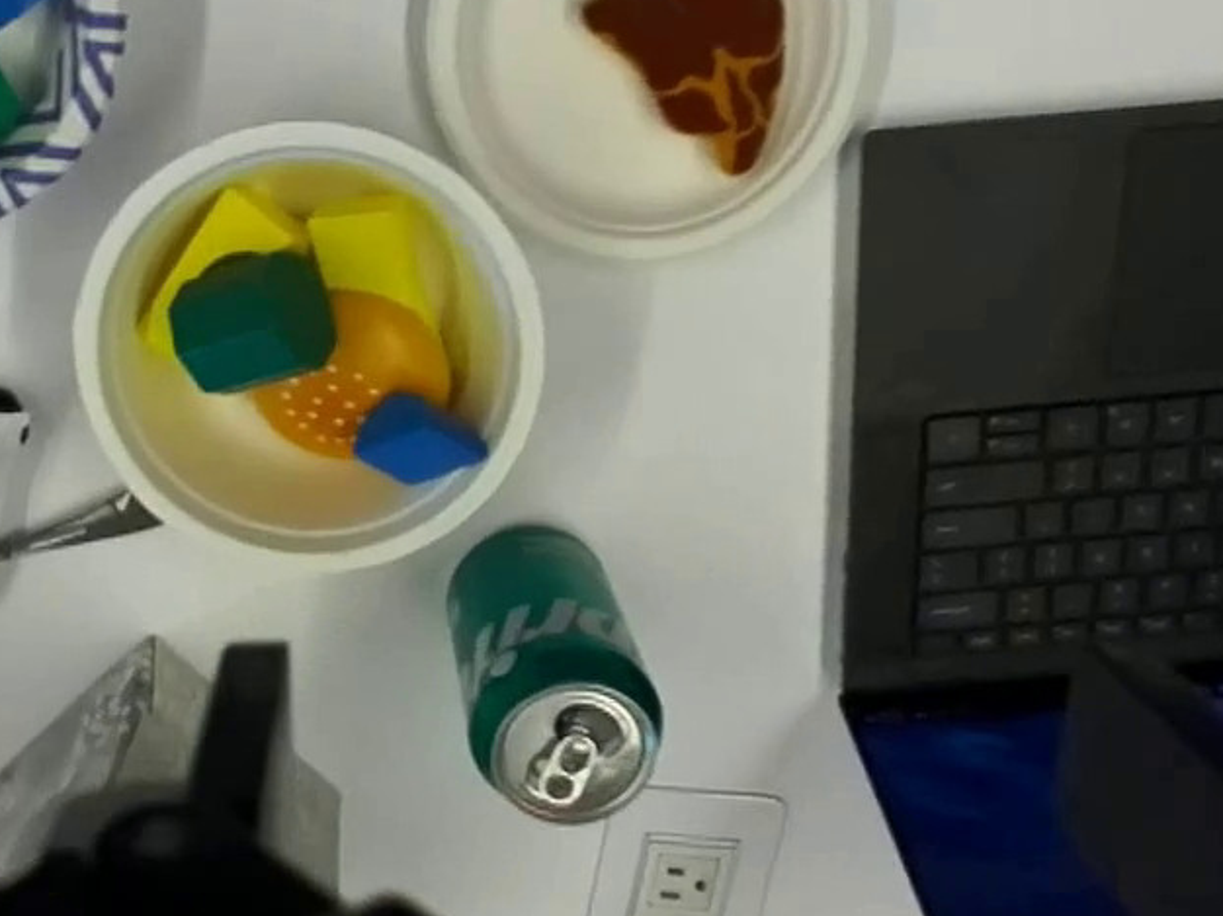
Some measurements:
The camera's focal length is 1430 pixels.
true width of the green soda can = 2.5 in.
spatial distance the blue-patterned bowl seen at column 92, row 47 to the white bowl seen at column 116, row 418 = 4.7 in.
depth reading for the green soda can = 20.1 in.
